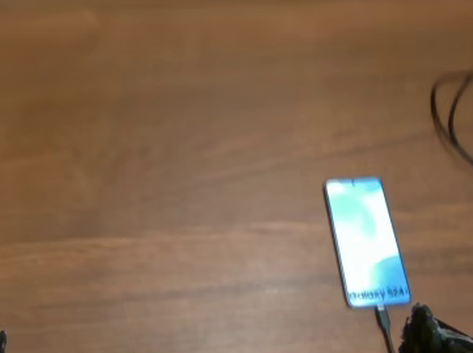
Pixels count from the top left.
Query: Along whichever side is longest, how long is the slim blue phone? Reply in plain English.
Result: That's around 6.2 in.
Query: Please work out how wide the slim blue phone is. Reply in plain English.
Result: That'd be about 3.0 in.
